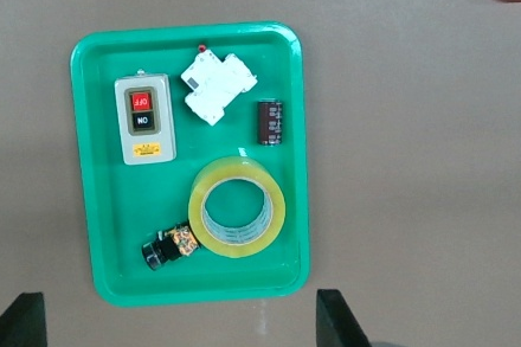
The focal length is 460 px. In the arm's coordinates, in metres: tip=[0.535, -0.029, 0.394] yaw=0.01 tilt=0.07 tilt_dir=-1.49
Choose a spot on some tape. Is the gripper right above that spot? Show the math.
Tape: at (251, 238)
Where the gripper would land: (201, 124)
Offset right in the image: about 0.055 m
Offset up in the image: about -0.130 m
Image right, in the arm's axes = (cos(yaw), sin(yaw)) = (cos(0.01), sin(0.01)) = (1.000, 0.010)
Image up, in the arm's axes = (-sin(yaw), cos(yaw)) = (-0.010, 1.000)
Move = offset right * image right + offset up * image up = 0.055 * (1.000, 0.010) + (-0.130) * (-0.010, 1.000) = (0.056, -0.129) m
Target = tip + move = (0.535, -0.029) + (0.056, -0.129) = (0.591, -0.158) m
Length of the move = sqrt(0.056^2 + (-0.129)^2) = 0.141 m
Lined up (within 0.02 m)? 0.141 >= 0.02, so no
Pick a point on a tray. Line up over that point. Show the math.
Tray: at (133, 203)
Where the gripper would land: (201, 124)
Offset right in the image: about -0.089 m
Offset up in the image: about -0.097 m
Image right, in the arm's axes = (cos(yaw), sin(yaw)) = (cos(0.01), sin(0.01)) = (1.000, 0.010)
Image up, in the arm's axes = (-sin(yaw), cos(yaw)) = (-0.010, 1.000)
Move = offset right * image right + offset up * image up = -0.089 * (1.000, 0.010) + (-0.097) * (-0.010, 1.000) = (-0.088, -0.098) m
Target = tip + move = (0.535, -0.029) + (-0.088, -0.098) = (0.447, -0.127) m
Length of the move = sqrt((-0.088)^2 + (-0.098)^2) = 0.132 m
Lined up before the move (within 0.02 m)? 0.132 >= 0.02, so no
